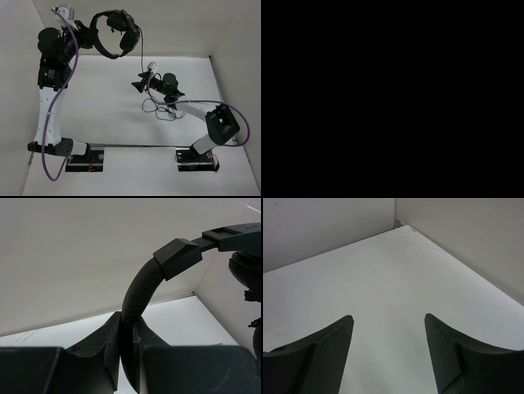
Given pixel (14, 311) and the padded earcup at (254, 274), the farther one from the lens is pixel (14, 311).
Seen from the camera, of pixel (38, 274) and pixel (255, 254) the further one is pixel (38, 274).
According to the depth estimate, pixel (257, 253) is 0.10 meters from the camera.
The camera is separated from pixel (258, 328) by 0.15 meters.
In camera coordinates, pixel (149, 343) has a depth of 0.08 meters.
